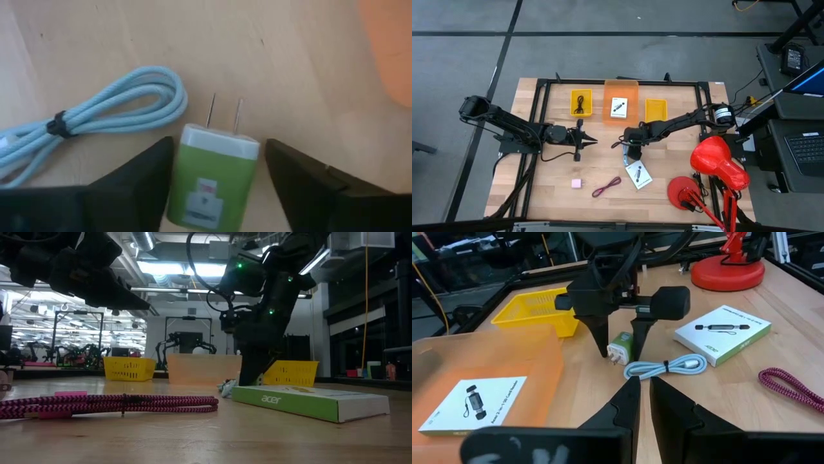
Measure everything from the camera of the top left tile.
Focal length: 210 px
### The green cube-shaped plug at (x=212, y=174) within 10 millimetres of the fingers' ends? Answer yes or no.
no

